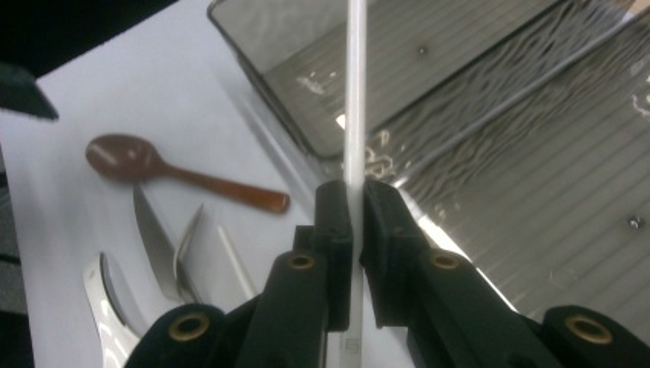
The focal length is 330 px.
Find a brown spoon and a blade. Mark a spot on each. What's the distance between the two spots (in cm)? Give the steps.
Brown spoon: at (123, 157), depth ≈ 26.6 cm
Blade: at (158, 247), depth ≈ 24.2 cm
Gap across the image ≈ 7.9 cm
Depth gap = 26.6 − 24.2 = 2.4 cm
Total distance = √(gap across the image² + depth gap²) = √(7.9² + 2.4²) = 8.3 cm
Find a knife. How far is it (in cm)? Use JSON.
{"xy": [177, 287], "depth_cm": 22.7}
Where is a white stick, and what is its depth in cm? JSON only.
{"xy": [354, 57], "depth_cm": 10.0}
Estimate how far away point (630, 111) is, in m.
0.22
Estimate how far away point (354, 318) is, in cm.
9.2
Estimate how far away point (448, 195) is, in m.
0.22
